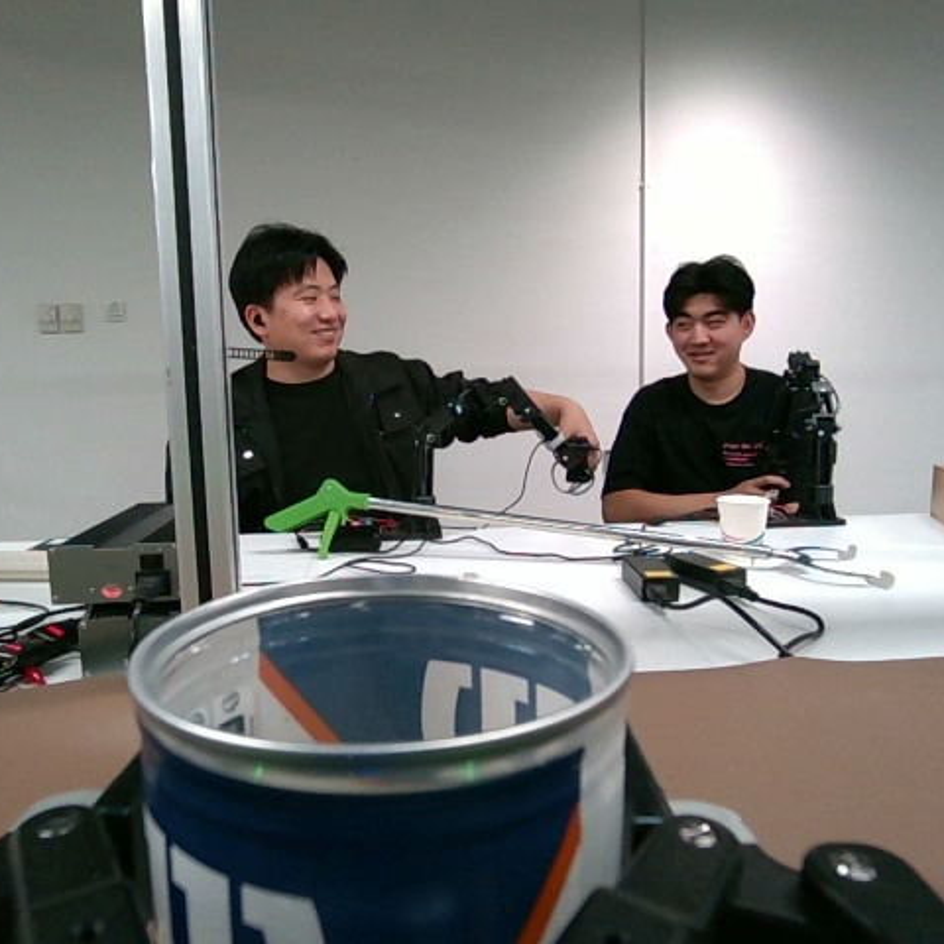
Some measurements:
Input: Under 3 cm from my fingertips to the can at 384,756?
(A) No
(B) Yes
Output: (A)
